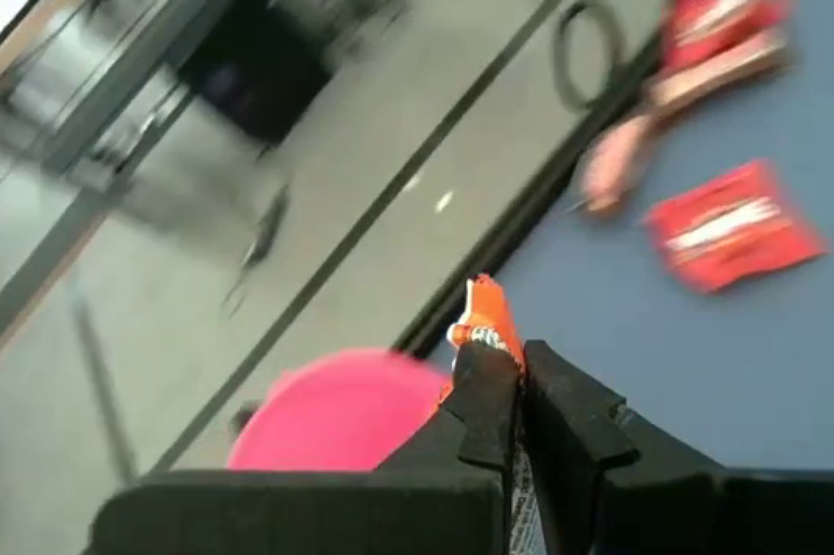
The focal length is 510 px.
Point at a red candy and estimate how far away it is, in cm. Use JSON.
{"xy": [733, 234], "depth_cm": 30.3}
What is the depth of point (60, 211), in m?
2.968
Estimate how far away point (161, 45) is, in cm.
187.5
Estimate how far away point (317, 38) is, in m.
2.243
